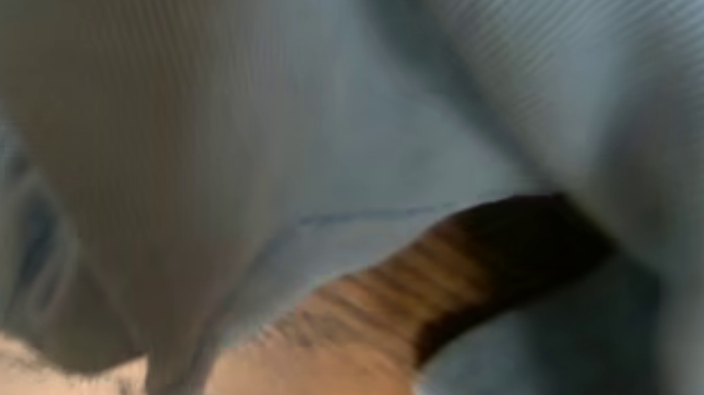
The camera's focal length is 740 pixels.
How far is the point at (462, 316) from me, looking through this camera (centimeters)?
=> Roughly 11.7cm.
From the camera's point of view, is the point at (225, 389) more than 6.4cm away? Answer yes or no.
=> Yes.
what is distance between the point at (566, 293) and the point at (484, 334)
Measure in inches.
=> Roughly 0.5in.
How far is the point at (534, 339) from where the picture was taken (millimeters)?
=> Roughly 114mm.
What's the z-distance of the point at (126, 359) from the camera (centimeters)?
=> Roughly 10.9cm.
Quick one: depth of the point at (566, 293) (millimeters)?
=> Roughly 116mm.
